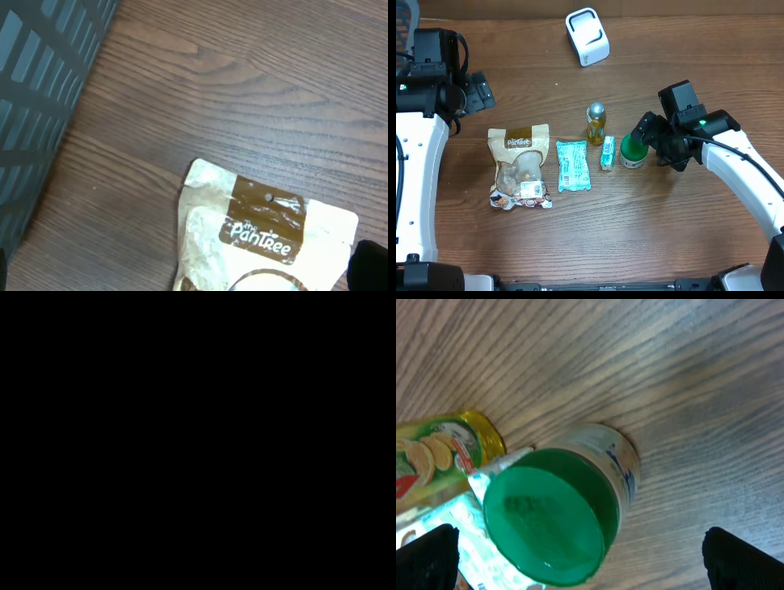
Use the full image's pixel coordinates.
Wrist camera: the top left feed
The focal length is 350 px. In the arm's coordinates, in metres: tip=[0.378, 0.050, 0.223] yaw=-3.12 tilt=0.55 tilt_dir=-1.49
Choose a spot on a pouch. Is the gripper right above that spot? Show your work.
Pouch: at (263, 233)
Spot straight below the gripper: (172, 198)
Gap right in the image ≈ 0.080 m
Gap up in the image ≈ -0.028 m
Image right, in the arm's axes = (cos(yaw), sin(yaw)) = (cos(-3.12), sin(-3.12)) = (-1.000, -0.022)
Image up, in the arm's axes = (-sin(yaw), cos(yaw)) = (0.022, -1.000)
Move = gap right · image right + gap up · image up = 0.080 · (-1.000, -0.022) + (-0.028) · (0.022, -1.000) = (-0.081, 0.026) m
New position = tip + move = (0.378, 0.050) + (-0.081, 0.026) = (0.297, 0.076) m
Length of the move = √((-0.081)² + 0.026²) = 0.085 m
Lined up (within 0.02 m)? 0.085 ≥ 0.02, so no
